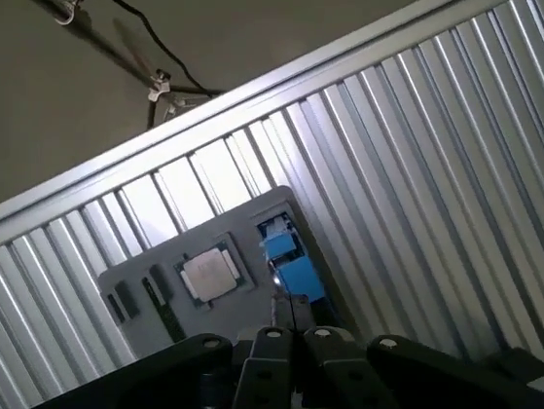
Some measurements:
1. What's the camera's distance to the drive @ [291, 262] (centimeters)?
21.6 centimeters
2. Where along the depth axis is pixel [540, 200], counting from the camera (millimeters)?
380 millimeters
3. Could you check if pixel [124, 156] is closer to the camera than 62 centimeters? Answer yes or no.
yes
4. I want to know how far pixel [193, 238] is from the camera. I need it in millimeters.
361 millimeters
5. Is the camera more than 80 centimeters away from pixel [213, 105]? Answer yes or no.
no
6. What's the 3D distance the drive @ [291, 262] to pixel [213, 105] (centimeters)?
20.2 centimeters
